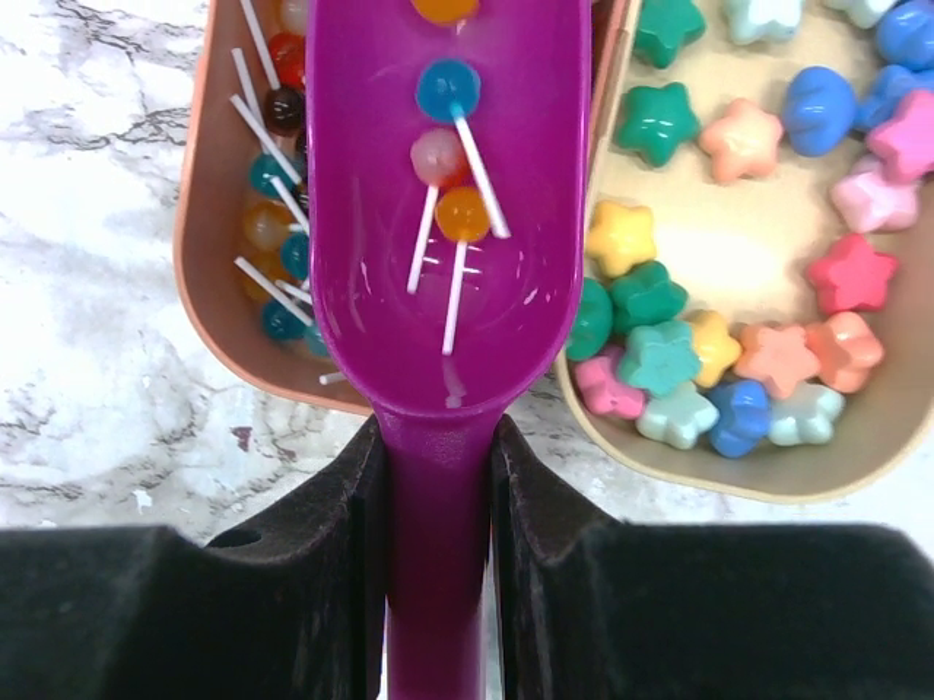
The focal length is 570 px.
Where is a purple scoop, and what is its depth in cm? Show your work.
Location: (440, 404)
Edge pixels: (330, 350), (558, 350)
Size in the image = 558 - 330 = 228 px
True size ≈ 4.8 cm
Distance = focal length * true size / size in the image = 570 * 4.8 / 228 = 12.0 cm
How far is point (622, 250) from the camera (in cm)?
16.9
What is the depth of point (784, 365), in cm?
16.9
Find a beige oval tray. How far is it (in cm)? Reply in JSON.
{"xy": [737, 241], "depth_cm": 17.8}
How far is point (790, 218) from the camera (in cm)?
17.6
